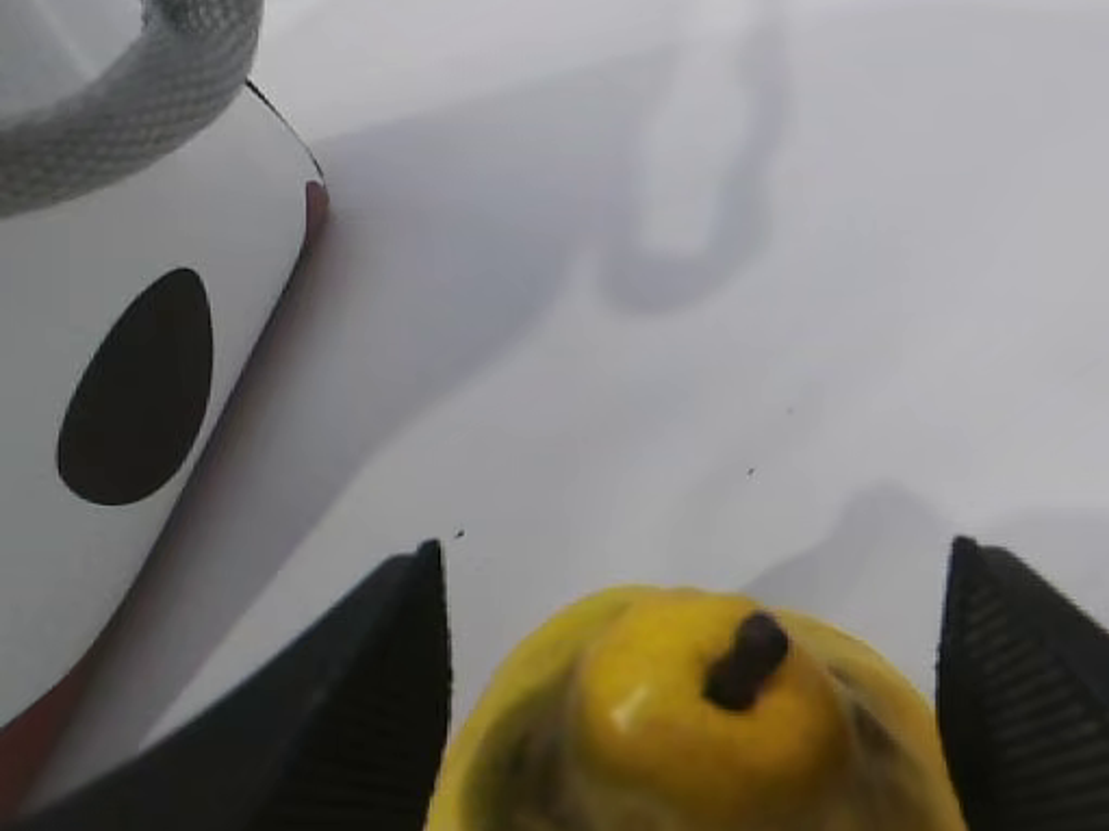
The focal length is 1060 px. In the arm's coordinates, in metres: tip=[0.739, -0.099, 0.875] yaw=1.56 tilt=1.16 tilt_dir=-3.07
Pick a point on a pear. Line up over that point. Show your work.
Pear: pixel (706, 788)
Going straight down, the gripper lands at: (767, 826)
Offset right in the image ≈ 0.004 m
Offset up in the image ≈ -0.026 m, after correcting for the viewing angle (in raw pixels, the point is above the landing spot)
Image right, in the arm's axes = (cos(yaw), sin(yaw)) = (cos(1.56), sin(1.56)) = (0.011, 1.000)
Image up, in the arm's axes = (-sin(yaw), cos(yaw)) = (-1.000, 0.011)
Move = offset right · image right + offset up · image up = 0.004 · (0.011, 1.000) + (-0.026) · (-1.000, 0.011) = (0.026, 0.004) m
Target = tip + move = (0.739, -0.099) + (0.026, 0.004) = (0.765, -0.095) m
Distance to move = √(0.026² + 0.004²) = 0.026 m
Lined up before the move (within 0.02 m)? 0.026 ≥ 0.02, so no
